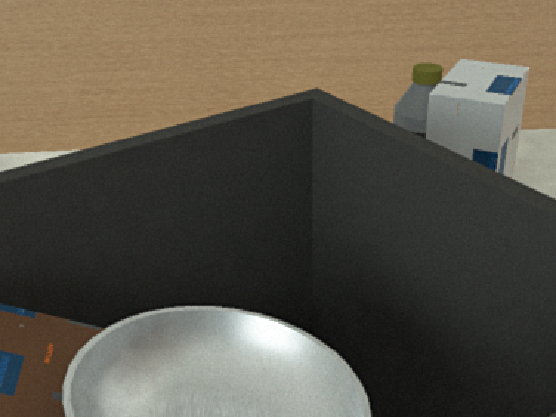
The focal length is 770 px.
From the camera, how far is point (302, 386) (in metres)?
0.351

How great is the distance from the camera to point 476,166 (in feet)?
1.306

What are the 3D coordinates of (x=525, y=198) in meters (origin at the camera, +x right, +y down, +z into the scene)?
(0.118, -0.004, 0.366)

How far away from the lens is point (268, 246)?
518 mm

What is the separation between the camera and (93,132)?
276.0 centimetres

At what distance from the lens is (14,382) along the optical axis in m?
0.329

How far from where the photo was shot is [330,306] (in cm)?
54.6

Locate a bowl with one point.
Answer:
(216, 413)

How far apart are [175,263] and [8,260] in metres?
0.104

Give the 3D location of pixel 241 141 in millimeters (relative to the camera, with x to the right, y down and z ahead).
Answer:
(-22, -41, 472)

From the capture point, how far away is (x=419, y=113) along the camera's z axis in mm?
774

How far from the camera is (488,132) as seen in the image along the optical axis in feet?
2.095
